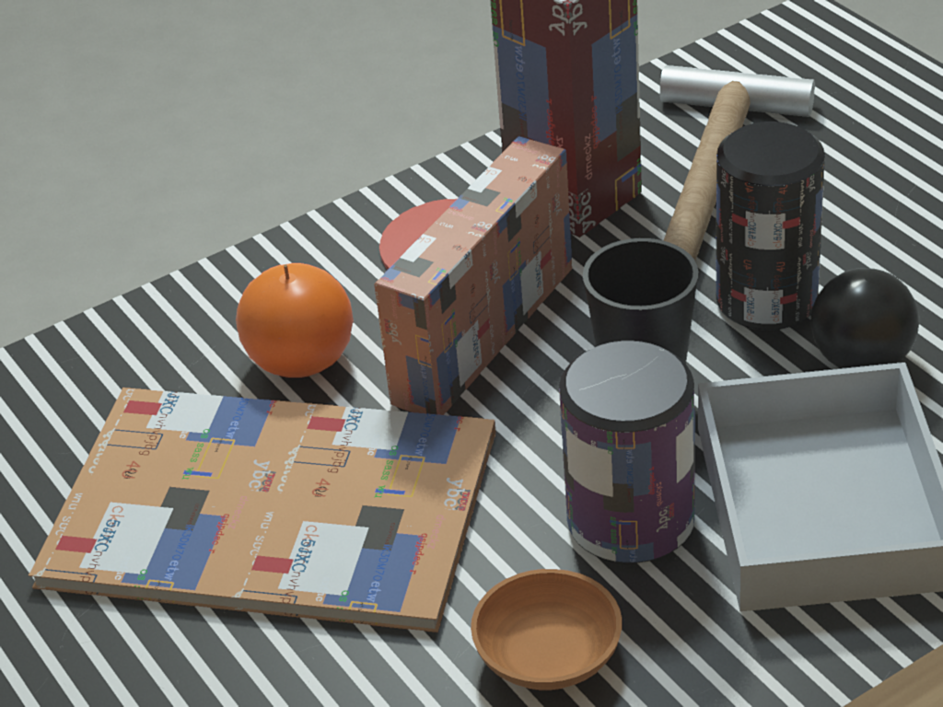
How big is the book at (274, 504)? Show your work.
Actual span ≈ 24.4 cm
Opposite edges: (75, 483), (468, 526)
Apparent span = sqrt((468 - 75)^2 + (526 - 483)^2) = 395 px
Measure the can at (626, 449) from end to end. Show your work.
Actual span ≈ 12.6 cm
Opposite edges: (626, 342), (628, 562)
Apparent span = sqrt((628 - 626)^2 + (562 - 342)^2) = 220 px
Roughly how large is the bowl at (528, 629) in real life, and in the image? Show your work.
Actual span ≈ 8.1 cm
Opposite edges: (471, 629), (621, 629)
Apparent span = 621 - 471 = 150 px
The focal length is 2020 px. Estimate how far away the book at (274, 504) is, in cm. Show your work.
Depth = focal length * actual span / apparent span = 2020 * 24.4 / 395 = 124.8 cm
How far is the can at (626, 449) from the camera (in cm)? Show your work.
Depth = focal length * actual span / apparent span = 2020 * 12.6 / 220 = 115.7 cm
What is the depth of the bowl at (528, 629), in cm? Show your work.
Depth = focal length * actual span / apparent span = 2020 * 8.1 / 150 = 109.1 cm
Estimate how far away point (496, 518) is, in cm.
118.9
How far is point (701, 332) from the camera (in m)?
1.303
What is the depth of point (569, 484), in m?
1.139
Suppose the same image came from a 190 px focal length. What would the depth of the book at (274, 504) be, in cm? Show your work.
Depth = focal length * actual span / apparent span = 190 * 24.4 / 395 = 11.7 cm
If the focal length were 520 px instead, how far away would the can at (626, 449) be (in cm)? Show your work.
Depth = focal length * actual span / apparent span = 520 * 12.6 / 220 = 29.8 cm
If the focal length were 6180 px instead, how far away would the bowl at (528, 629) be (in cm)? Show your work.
Depth = focal length * actual span / apparent span = 6180 * 8.1 / 150 = 333.7 cm
